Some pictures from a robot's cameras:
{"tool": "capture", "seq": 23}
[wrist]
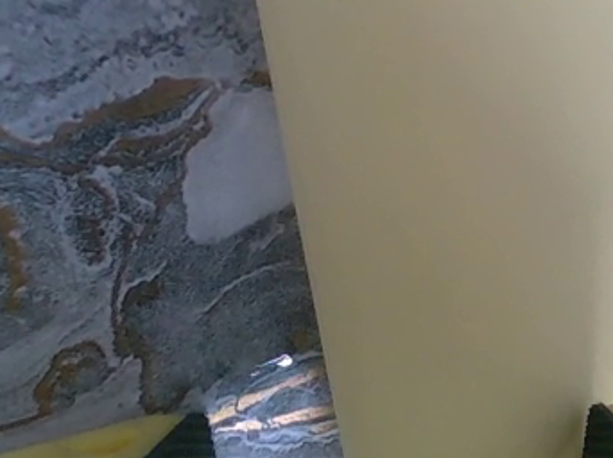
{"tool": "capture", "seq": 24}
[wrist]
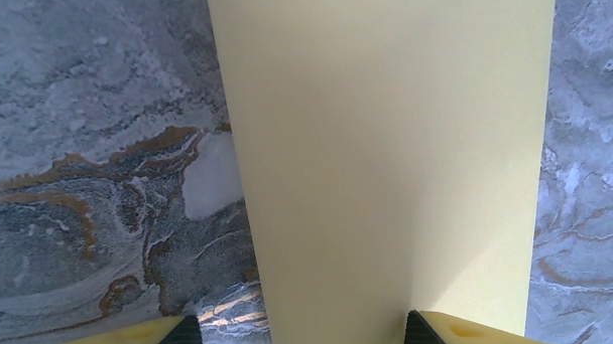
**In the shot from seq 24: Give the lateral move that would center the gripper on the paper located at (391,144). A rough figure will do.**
2 centimetres right to line up with the paper located at (391,144).

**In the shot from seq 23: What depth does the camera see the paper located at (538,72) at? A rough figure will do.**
9 centimetres or so.

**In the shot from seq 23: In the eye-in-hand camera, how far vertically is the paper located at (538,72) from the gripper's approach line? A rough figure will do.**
Looks like 5 centimetres up.

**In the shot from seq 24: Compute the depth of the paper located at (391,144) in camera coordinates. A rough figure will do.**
Around 9 centimetres.

